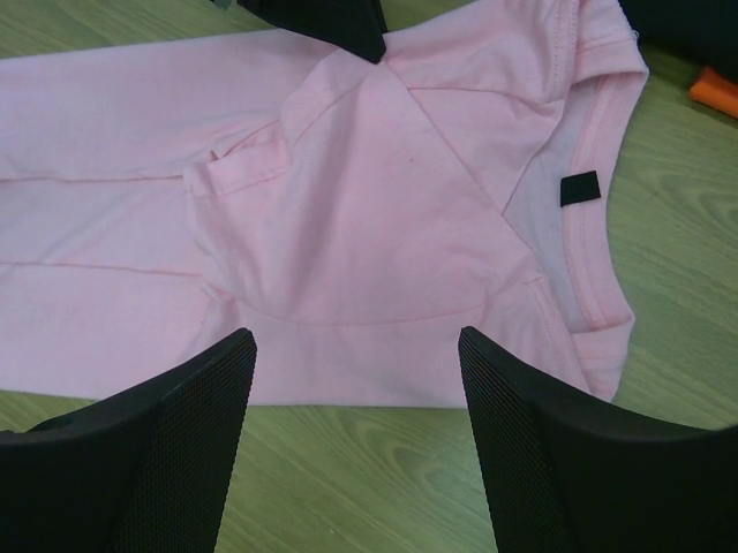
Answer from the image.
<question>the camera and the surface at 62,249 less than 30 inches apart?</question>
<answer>Yes</answer>
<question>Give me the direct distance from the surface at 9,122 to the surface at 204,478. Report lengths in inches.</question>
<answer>14.5 inches</answer>
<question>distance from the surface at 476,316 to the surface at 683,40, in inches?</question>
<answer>7.0 inches</answer>
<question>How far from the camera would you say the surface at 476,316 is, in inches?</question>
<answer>10.6 inches</answer>
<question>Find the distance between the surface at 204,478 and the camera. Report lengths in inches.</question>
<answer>4.2 inches</answer>
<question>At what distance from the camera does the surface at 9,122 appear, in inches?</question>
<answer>13.3 inches</answer>
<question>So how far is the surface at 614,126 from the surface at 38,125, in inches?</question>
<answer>15.5 inches</answer>
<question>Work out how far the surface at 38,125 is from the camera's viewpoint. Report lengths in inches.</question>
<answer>13.2 inches</answer>
